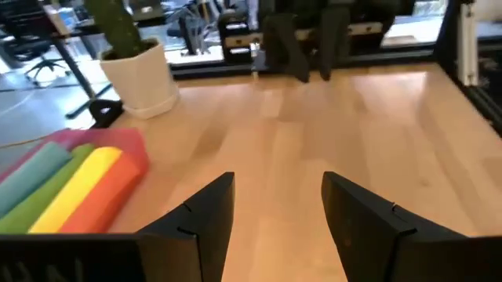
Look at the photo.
Work out how much the end effector should move sideways and vertically to point at the orange towel at pixel column 91, row 218. Don't use digits.
left by twenty-two centimetres; down by fifteen centimetres

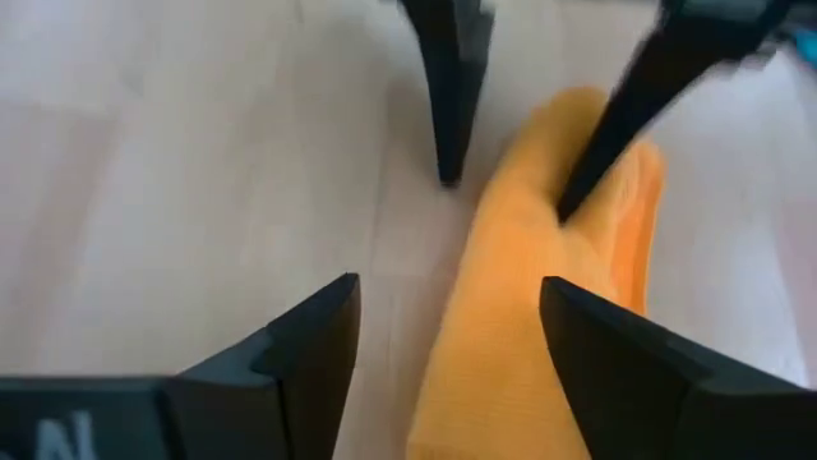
Work out how much the end effector should move sideways and vertically to point at the orange microfiber towel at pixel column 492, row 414. Don't use digits.
right by two centimetres; down by five centimetres

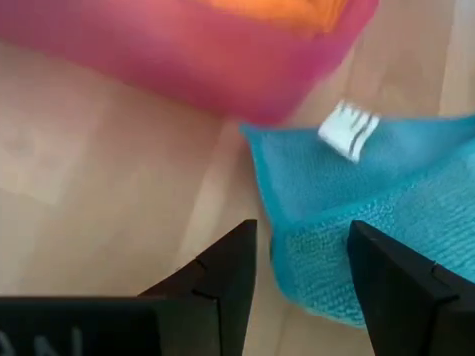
Work out how much the end effector should move sideways and vertically to point at the white tag. Don't use digits.
right by two centimetres; up by three centimetres

